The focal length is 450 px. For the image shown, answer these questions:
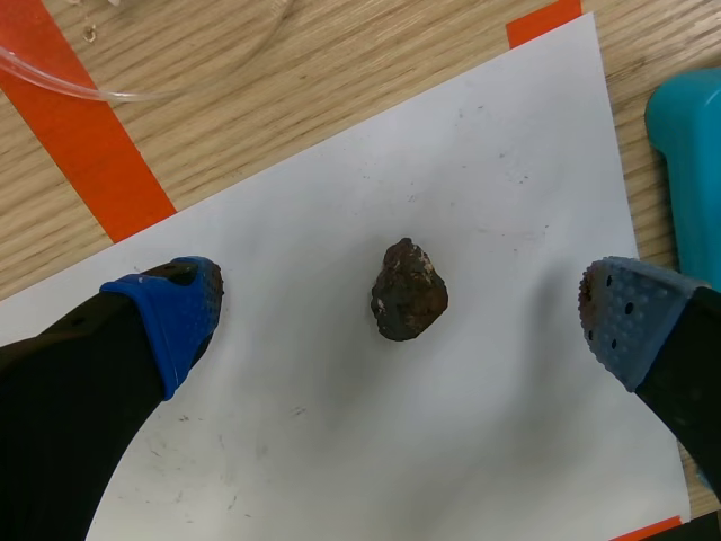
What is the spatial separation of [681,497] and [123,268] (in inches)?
9.05

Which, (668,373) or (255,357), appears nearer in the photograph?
(668,373)

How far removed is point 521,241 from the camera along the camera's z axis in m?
0.132

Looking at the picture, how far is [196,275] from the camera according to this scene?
0.100 metres

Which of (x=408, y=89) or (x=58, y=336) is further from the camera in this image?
(x=408, y=89)

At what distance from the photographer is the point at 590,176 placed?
12.6 centimetres

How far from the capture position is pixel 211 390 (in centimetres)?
14.2

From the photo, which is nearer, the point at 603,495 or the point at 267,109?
the point at 267,109

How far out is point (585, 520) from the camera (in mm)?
184

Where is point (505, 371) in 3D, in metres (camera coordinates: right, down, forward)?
(0.048, 0.032, 0.150)

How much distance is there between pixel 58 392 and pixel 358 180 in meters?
0.083

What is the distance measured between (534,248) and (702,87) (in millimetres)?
56

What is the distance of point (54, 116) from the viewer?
0.107 metres

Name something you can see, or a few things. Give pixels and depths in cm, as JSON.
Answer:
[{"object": "dark brown mineral", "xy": [408, 292], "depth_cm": 11.3}, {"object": "white paper sheet", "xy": [337, 450], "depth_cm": 15.7}]

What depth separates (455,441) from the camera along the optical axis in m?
0.160

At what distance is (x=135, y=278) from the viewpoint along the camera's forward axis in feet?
0.283

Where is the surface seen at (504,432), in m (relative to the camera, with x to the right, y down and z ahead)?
(0.051, 0.056, 0.161)

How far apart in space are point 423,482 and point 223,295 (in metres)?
0.103
